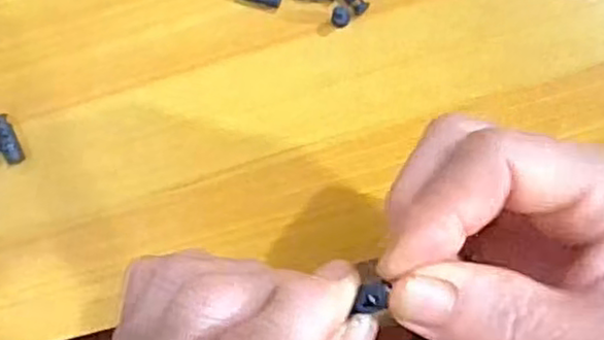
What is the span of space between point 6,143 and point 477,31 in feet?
0.706

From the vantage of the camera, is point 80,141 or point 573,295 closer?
point 573,295

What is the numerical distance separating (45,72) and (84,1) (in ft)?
0.123

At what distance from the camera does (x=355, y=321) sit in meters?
0.197

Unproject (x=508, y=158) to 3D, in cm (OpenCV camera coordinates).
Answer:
(5.4, -0.3, 19.0)

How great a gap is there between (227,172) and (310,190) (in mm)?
38

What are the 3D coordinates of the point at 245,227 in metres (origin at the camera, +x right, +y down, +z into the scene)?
(-0.025, 0.025, 0.314)

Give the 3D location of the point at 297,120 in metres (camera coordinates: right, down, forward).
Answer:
(-0.002, -0.022, 0.307)

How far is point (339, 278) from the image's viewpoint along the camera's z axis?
0.639 ft

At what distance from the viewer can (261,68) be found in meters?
0.309

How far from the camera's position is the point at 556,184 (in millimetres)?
191

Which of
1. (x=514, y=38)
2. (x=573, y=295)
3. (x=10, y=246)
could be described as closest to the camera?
(x=573, y=295)

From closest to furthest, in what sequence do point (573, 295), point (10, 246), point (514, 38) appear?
point (573, 295), point (514, 38), point (10, 246)

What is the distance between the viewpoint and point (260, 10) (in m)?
0.307

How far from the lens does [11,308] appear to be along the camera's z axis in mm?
328

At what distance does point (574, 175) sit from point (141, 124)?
0.191 meters

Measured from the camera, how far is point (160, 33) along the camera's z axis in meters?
0.315

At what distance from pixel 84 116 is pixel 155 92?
0.116 feet

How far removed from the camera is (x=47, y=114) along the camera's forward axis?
12.60 inches

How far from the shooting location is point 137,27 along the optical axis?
1.036ft

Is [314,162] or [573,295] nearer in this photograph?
[573,295]

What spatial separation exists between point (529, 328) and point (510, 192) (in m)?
0.034
